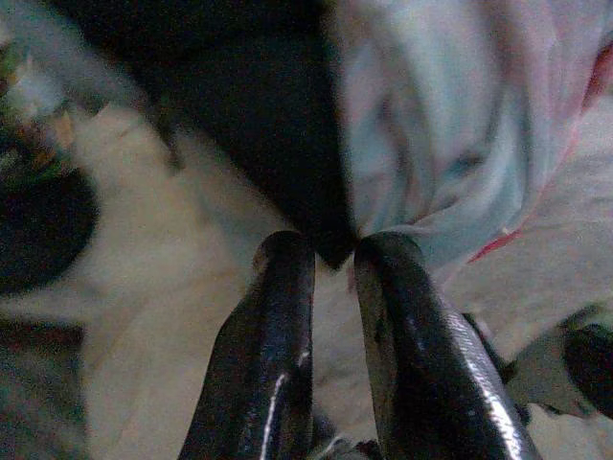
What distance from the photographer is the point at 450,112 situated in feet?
0.32

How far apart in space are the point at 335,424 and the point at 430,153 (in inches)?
23.56

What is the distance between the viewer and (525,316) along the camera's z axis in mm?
654

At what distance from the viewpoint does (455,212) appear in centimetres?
10.0

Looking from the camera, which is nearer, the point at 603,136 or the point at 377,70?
the point at 377,70

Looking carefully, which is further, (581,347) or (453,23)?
(581,347)

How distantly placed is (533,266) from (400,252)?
0.72m

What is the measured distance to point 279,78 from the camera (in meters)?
0.10

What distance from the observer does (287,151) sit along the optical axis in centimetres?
10.0

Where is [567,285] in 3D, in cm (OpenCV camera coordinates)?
(46.2, 10.1, 67.5)

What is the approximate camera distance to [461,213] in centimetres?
10.0

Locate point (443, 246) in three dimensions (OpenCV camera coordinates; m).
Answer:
(0.035, 0.005, 0.099)

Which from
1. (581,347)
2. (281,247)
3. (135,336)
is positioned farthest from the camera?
(135,336)

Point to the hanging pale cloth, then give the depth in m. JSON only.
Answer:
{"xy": [451, 114], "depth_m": 0.096}

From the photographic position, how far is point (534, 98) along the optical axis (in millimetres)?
103

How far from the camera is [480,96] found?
0.10 metres

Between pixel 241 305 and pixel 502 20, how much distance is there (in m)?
0.09

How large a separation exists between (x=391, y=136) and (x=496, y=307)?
0.66m
